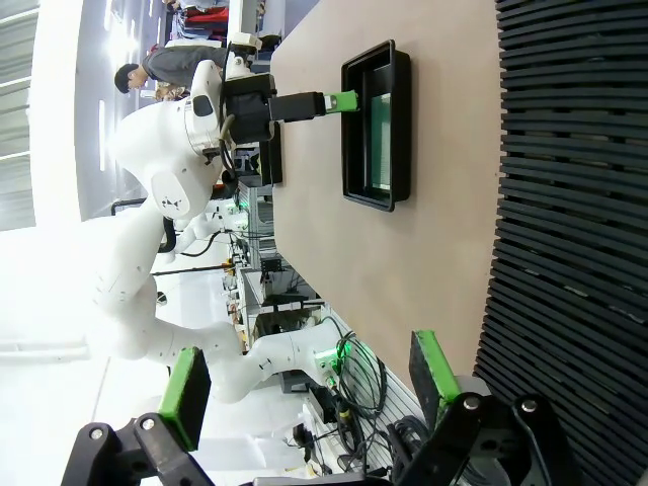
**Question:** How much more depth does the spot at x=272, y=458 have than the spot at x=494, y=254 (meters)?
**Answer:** 0.753 m

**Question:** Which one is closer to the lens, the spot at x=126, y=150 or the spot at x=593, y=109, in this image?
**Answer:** the spot at x=593, y=109

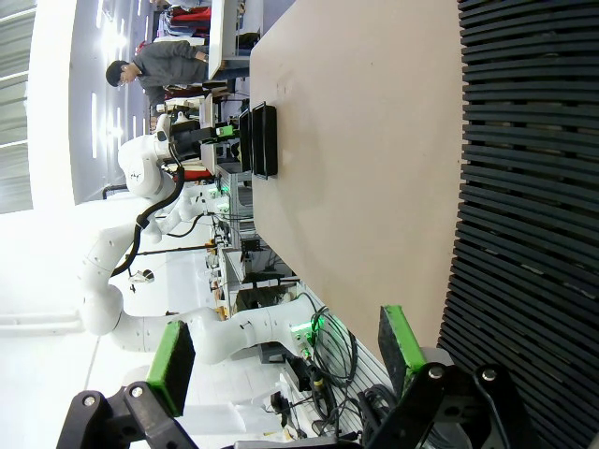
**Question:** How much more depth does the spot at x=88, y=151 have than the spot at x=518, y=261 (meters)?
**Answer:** 3.767 m

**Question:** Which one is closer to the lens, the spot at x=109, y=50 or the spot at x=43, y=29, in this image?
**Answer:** the spot at x=43, y=29

